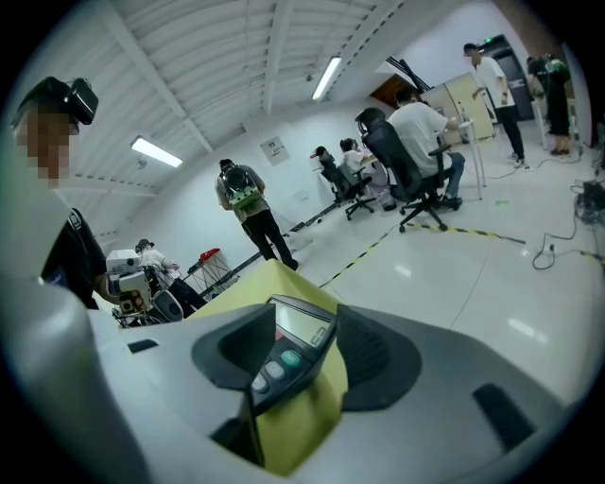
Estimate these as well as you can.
What's the distance from my viewpoint to the surface at (216, 221) in meters?
Answer:
2.92
What's the distance from my viewpoint to the surface at (255, 152) in meters?
Answer:
2.82
What's the distance from my viewpoint to the surface at (245, 122) in meters?
Answer:
2.62
What's the distance from my viewpoint to the surface at (248, 111) in meters?
Answer:
2.33
What's the distance from my viewpoint to the surface at (390, 253) in meters?
Answer:
1.14
